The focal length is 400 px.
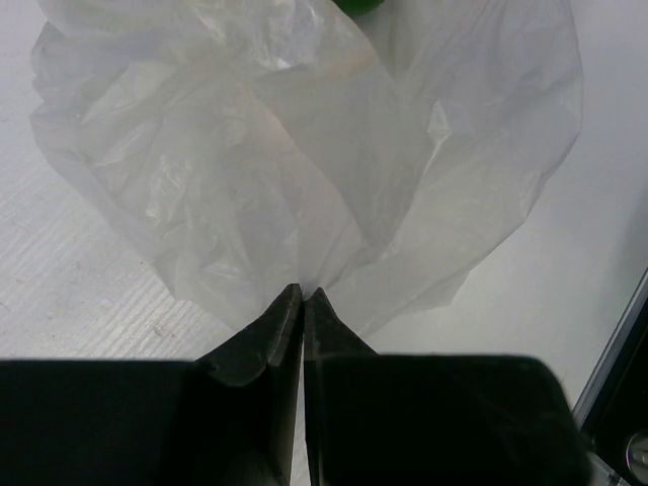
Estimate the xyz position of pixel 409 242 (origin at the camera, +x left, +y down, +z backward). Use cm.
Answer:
(-5.4, -0.4, -24.1)

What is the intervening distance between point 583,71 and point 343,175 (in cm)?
22.3

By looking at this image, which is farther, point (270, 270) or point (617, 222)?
point (617, 222)

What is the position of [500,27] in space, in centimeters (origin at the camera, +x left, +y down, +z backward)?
(-13.6, -16.7, -29.5)

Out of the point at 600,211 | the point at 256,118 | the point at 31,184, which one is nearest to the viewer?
the point at 31,184

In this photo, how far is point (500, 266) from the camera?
25.1cm

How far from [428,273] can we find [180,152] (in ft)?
0.525

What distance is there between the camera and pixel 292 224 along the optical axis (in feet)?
0.731

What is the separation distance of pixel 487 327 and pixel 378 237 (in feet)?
0.285

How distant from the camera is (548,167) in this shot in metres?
0.276

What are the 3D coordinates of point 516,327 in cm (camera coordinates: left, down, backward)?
(-12.3, 4.9, -24.5)

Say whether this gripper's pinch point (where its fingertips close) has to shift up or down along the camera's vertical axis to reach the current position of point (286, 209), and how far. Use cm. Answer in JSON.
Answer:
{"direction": "up", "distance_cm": 4.0}

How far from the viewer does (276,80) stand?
242 mm

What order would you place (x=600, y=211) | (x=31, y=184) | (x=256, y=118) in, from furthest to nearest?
(x=600, y=211)
(x=256, y=118)
(x=31, y=184)

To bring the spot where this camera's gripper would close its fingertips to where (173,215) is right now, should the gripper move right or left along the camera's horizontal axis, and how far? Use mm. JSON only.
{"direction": "left", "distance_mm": 73}

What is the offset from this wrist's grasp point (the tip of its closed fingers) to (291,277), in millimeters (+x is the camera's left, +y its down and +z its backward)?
(10, -1, -64)

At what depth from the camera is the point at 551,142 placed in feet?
0.926

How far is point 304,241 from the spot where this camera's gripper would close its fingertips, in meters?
0.075

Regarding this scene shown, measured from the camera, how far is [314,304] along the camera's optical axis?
119 mm

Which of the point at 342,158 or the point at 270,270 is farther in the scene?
the point at 342,158

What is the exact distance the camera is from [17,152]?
19.8 cm

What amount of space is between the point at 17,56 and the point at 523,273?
318mm

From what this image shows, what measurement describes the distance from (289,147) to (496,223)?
0.464 ft

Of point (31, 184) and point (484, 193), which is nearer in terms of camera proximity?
point (31, 184)

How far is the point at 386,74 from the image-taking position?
0.858ft

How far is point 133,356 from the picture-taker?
7.54 inches

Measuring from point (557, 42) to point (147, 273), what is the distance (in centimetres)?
34.0
